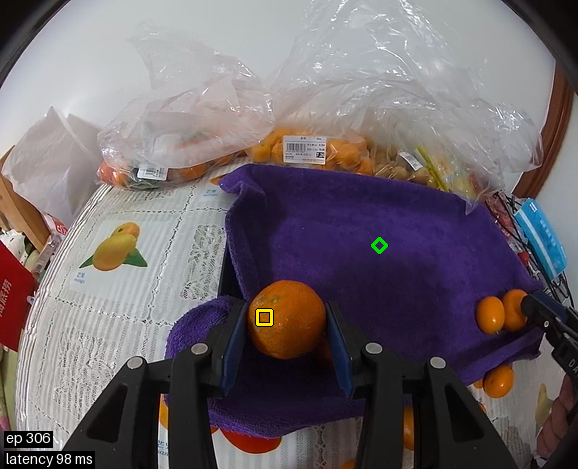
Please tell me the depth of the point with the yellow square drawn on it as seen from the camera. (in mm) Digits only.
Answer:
101
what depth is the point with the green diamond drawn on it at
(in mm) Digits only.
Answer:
199
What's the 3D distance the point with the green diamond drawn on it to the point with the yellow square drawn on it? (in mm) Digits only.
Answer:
144
